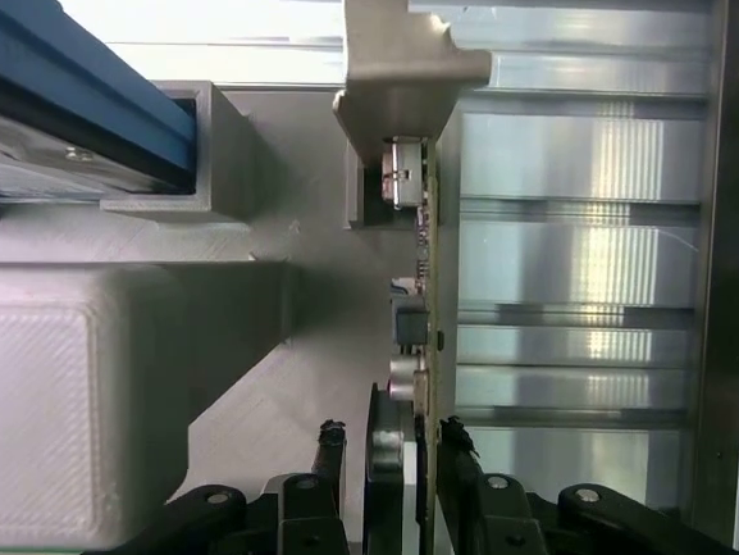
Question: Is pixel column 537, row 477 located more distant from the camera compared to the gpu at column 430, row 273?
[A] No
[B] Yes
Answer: [B] Yes

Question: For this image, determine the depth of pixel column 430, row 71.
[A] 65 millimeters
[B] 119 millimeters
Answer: [A] 65 millimeters

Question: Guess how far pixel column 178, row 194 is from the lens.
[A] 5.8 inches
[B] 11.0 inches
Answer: [A] 5.8 inches

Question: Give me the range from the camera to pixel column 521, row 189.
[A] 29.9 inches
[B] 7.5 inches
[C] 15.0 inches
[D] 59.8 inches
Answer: [B] 7.5 inches

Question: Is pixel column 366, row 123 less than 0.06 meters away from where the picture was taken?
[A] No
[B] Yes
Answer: [A] No

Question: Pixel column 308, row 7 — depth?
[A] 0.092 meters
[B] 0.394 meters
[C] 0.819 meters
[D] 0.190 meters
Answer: [D] 0.190 meters

